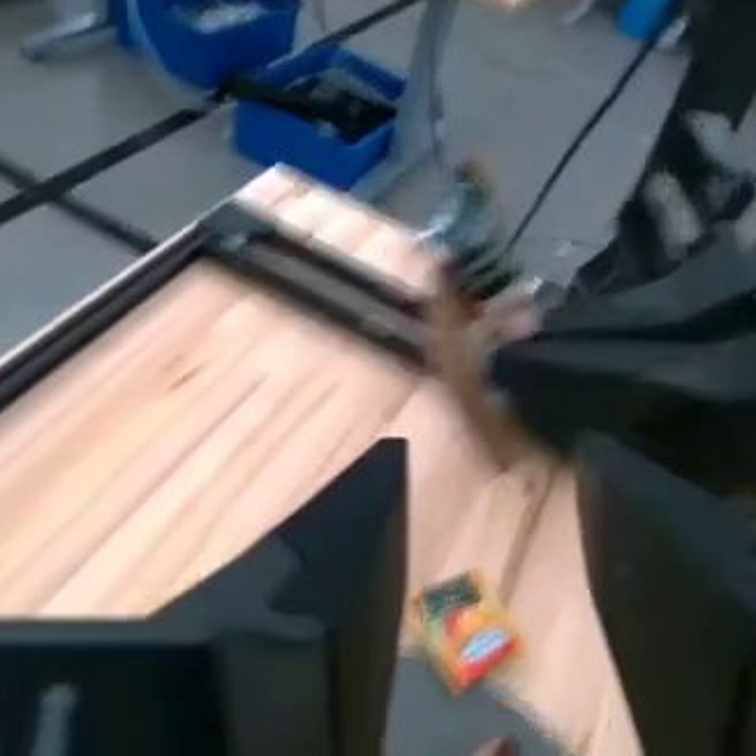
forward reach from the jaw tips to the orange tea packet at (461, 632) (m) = 0.321
